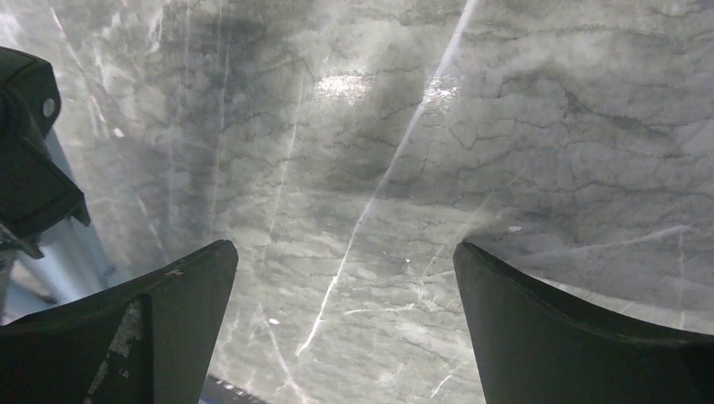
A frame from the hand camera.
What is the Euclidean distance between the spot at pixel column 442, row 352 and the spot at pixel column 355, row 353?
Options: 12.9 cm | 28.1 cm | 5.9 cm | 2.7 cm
5.9 cm
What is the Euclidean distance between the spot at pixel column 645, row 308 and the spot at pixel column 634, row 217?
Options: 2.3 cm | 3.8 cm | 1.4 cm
3.8 cm
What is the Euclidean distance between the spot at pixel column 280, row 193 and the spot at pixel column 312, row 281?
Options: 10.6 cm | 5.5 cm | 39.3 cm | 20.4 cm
5.5 cm
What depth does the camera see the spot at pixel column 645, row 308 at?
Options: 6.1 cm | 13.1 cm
13.1 cm
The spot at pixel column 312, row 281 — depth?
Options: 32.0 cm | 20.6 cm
20.6 cm
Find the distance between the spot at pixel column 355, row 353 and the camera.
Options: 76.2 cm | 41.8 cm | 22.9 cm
22.9 cm
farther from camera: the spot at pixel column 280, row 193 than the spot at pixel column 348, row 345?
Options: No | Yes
No
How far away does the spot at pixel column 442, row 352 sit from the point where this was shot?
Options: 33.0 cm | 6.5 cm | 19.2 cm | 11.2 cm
19.2 cm
